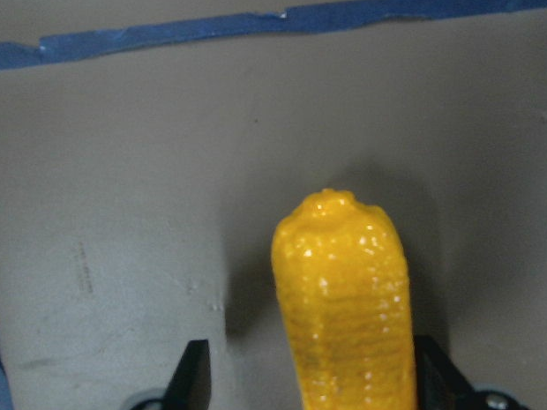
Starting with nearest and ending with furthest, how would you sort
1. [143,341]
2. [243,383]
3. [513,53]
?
[243,383], [513,53], [143,341]

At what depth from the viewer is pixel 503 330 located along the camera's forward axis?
0.512ft

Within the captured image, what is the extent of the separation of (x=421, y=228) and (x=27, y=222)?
0.492ft

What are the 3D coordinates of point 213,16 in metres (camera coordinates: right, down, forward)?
(-0.021, -0.067, 0.145)

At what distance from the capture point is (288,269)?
0.125 m

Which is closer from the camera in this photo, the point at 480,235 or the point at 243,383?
the point at 243,383

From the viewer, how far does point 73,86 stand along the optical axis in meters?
0.150

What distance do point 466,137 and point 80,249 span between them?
0.494 ft

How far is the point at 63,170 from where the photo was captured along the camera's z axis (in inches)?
6.08

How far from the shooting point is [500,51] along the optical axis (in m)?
0.142

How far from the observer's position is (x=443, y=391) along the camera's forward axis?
113 mm

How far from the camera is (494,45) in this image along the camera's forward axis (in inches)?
5.59

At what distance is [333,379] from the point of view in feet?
0.415

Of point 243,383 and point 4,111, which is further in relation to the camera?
point 4,111

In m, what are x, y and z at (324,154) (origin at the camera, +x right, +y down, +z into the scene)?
(0.019, -0.019, 0.150)

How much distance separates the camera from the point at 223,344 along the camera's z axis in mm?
161

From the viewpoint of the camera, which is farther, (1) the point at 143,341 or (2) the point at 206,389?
(1) the point at 143,341

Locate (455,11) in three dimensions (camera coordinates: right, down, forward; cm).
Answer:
(6.4, -6.8, 14.1)

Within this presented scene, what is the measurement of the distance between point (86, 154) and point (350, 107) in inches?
3.90

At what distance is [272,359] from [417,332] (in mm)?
58

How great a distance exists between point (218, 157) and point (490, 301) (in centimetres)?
11.7

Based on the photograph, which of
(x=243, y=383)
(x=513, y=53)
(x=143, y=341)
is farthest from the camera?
(x=143, y=341)

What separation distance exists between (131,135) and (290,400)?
121 millimetres
